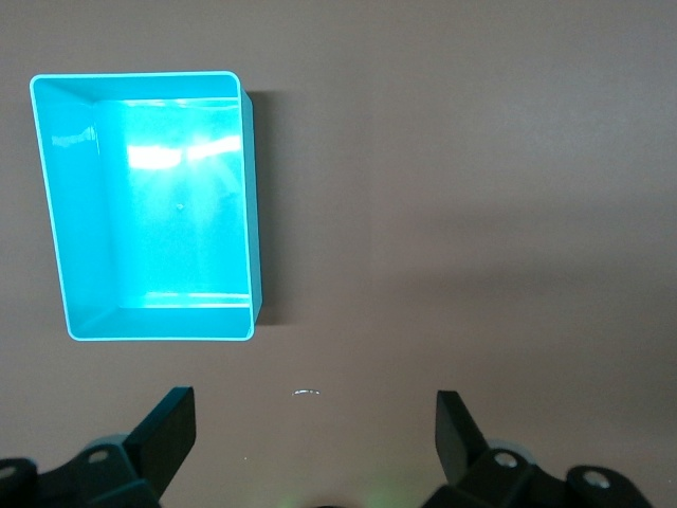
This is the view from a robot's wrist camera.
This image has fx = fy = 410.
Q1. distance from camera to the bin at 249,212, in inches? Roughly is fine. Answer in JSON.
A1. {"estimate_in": 20}

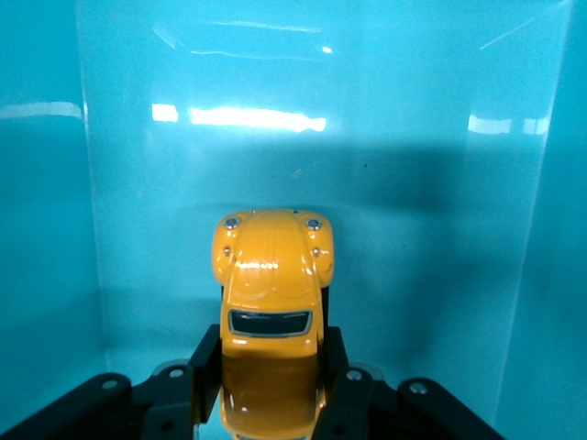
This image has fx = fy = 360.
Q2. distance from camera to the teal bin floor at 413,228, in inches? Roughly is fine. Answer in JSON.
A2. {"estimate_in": 7}

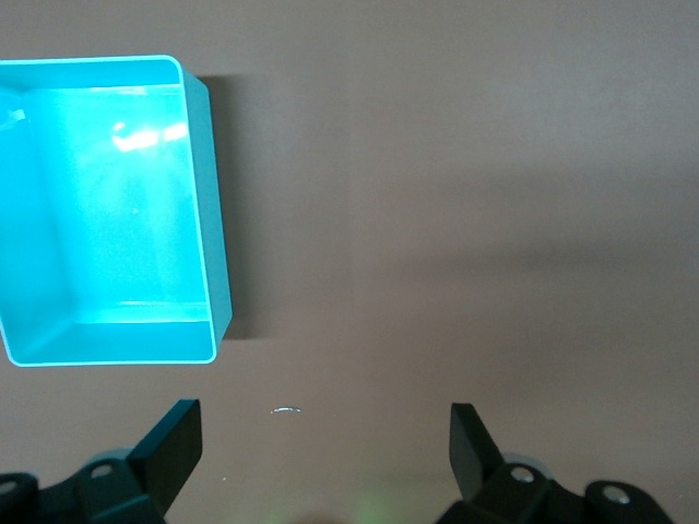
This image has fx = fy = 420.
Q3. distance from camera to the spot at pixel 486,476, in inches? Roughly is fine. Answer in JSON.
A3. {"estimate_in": 4}

